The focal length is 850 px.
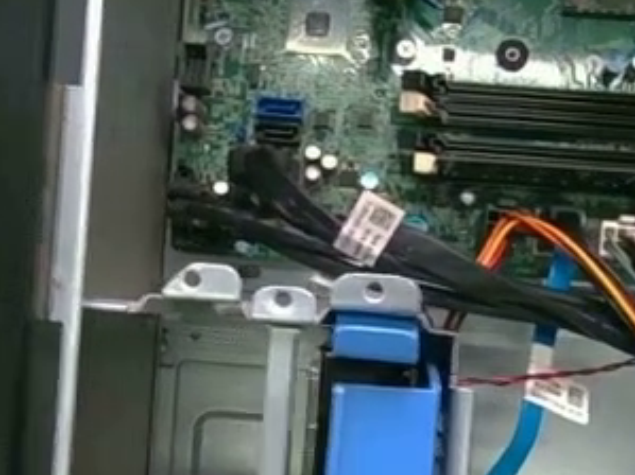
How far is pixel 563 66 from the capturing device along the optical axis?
308 millimetres

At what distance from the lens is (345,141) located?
1.016 ft

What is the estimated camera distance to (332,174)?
12.11 inches

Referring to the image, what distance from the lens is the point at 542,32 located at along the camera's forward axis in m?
0.31

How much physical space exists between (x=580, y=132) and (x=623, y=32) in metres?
0.04

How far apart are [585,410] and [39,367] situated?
169 millimetres

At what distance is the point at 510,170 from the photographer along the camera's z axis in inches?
11.14

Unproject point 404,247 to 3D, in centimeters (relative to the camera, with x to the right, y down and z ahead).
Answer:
(2.5, 0.3, 23.8)

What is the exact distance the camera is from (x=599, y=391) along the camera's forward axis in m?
0.32

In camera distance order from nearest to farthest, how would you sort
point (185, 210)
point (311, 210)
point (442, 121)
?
point (311, 210) → point (185, 210) → point (442, 121)

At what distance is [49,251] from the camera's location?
158 millimetres

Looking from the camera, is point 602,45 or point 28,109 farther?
point 602,45

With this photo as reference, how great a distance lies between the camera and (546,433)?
0.31 m

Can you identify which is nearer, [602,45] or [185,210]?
[185,210]

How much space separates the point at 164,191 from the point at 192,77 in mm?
42

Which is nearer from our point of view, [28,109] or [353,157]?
[28,109]

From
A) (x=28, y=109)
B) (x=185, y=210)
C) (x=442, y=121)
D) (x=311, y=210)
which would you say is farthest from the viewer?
(x=442, y=121)

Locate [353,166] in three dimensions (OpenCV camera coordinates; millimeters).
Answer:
(13, -25, 308)

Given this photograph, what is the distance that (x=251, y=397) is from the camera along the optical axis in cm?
31.9

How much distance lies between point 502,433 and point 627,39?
0.15 meters

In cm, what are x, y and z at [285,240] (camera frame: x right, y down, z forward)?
(-0.9, 0.1, 25.3)

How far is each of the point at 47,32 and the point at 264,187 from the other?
0.352 ft
